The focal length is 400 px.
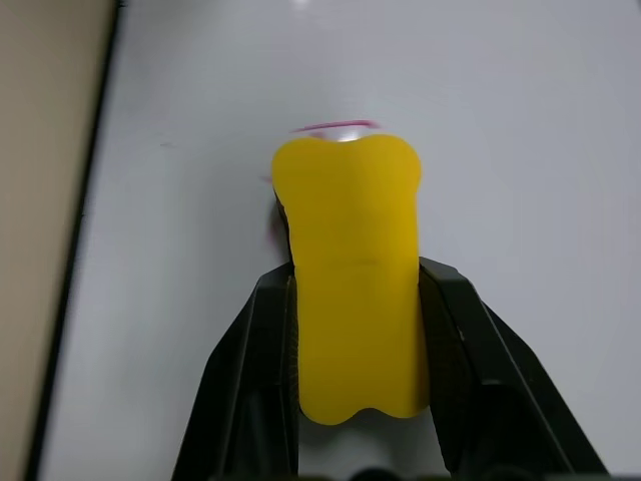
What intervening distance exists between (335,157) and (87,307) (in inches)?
3.02

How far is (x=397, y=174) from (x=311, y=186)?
0.021 m

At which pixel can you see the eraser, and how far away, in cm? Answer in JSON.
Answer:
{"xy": [351, 291], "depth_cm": 8.7}

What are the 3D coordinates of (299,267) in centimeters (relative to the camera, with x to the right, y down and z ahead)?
(-0.3, 0.6, 8.9)

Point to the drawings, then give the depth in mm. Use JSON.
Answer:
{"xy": [336, 126], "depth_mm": 125}

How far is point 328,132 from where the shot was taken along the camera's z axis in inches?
4.88

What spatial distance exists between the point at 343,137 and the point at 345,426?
0.270 feet

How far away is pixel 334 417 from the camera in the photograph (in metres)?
0.082

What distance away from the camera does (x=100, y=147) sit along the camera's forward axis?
0.122 metres

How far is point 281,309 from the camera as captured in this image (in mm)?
74

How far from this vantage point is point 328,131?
0.124 metres

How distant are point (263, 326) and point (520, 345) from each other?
44 mm

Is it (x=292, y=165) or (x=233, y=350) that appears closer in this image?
(x=233, y=350)

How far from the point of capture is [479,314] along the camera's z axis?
7.1cm

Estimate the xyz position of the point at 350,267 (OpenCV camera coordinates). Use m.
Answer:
(0.008, 0.006, 0.088)

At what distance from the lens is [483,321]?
0.227 feet

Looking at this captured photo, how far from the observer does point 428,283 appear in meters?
0.084

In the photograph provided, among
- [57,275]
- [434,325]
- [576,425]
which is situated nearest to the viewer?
[576,425]

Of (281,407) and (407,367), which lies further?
(407,367)
